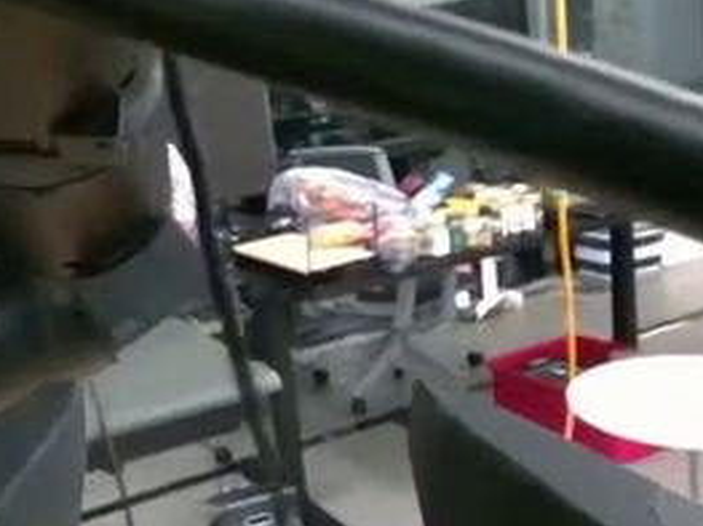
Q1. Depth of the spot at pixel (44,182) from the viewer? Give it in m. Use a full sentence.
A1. The distance from the camera to the spot at pixel (44,182) is 0.19 m.

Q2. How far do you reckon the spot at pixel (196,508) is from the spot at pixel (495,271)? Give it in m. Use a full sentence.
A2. The estimated distance from the spot at pixel (495,271) to the spot at pixel (196,508) is 1.83 m.

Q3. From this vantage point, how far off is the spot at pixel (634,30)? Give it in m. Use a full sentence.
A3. The estimated depth of the spot at pixel (634,30) from the camera is 4.76 m.

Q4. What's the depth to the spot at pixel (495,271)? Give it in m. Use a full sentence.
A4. The z-distance from the camera to the spot at pixel (495,271) is 3.92 m.

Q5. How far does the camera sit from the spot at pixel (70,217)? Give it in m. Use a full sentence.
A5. The distance between the lens and the spot at pixel (70,217) is 0.20 m.

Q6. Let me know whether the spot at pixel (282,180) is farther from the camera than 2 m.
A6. Yep

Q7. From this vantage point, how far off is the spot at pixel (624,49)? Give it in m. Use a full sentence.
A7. In camera coordinates, the spot at pixel (624,49) has a depth of 4.75 m.

